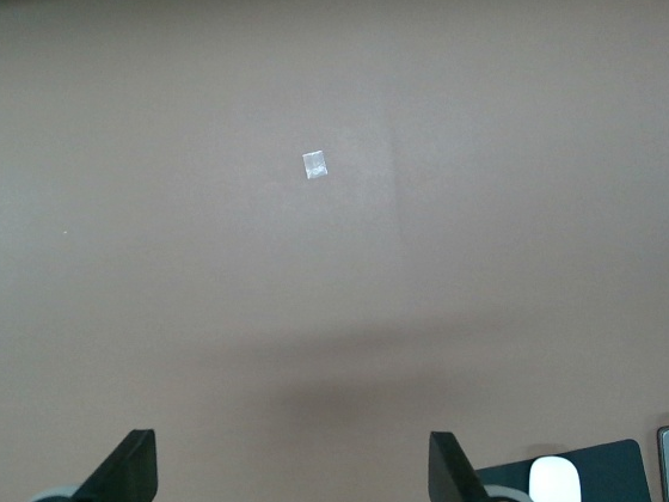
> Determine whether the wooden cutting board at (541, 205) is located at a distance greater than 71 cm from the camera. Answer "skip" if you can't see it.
skip
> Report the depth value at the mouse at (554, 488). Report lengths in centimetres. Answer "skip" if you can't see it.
Approximately 54.5 cm.
